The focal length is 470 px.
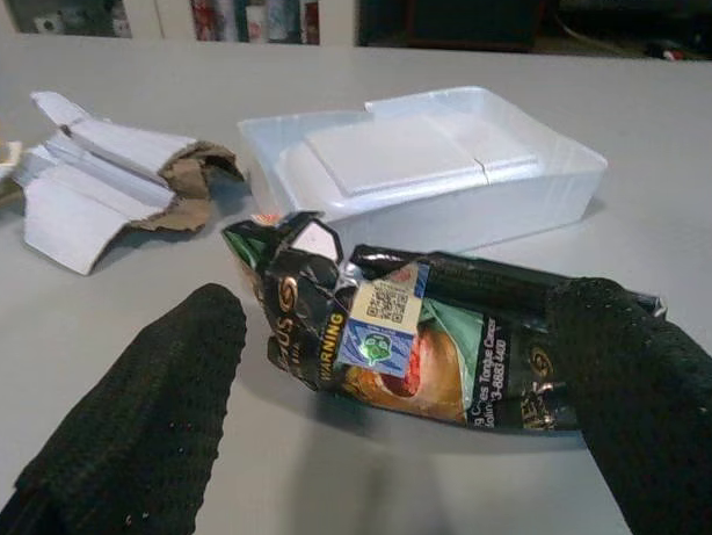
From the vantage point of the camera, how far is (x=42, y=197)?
0.21m

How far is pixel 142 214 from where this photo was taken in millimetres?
212

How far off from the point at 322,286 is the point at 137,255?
111mm

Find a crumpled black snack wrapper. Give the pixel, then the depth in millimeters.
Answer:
(412, 341), 133 millimeters

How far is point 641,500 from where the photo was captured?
0.07 metres

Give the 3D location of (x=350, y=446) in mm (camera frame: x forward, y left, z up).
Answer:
(137, 1, -52)

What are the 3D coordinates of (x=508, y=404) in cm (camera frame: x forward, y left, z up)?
(12.8, -4.2, -3.7)

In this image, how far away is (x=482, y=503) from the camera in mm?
124

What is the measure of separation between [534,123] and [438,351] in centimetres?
16.8

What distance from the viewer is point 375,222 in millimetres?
186

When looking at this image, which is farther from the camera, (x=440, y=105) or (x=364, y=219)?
(x=440, y=105)

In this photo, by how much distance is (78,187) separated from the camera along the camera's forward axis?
0.21 m

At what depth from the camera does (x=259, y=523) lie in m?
0.12

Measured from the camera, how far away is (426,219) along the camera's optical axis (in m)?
0.20

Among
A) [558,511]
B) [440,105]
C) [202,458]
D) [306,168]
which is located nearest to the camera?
[202,458]

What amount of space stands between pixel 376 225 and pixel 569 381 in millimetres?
109

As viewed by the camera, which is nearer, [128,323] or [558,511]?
[558,511]

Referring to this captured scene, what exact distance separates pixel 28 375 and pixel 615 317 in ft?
0.57
